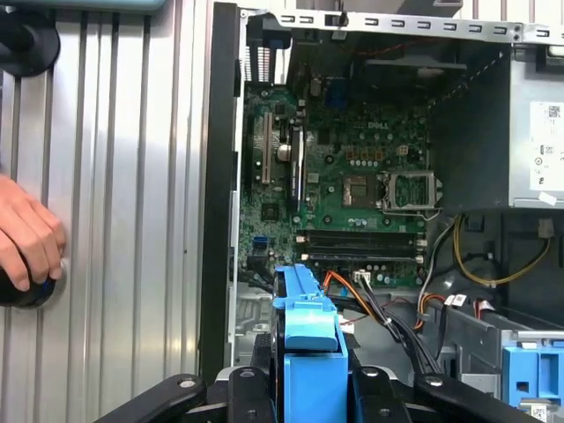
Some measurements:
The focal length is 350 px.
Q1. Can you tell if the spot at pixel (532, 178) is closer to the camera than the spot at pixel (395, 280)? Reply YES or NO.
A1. YES

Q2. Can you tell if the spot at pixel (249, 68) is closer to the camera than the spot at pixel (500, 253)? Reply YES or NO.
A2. YES

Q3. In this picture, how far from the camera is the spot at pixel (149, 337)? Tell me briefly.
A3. The estimated depth of the spot at pixel (149, 337) from the camera is 438 millimetres.

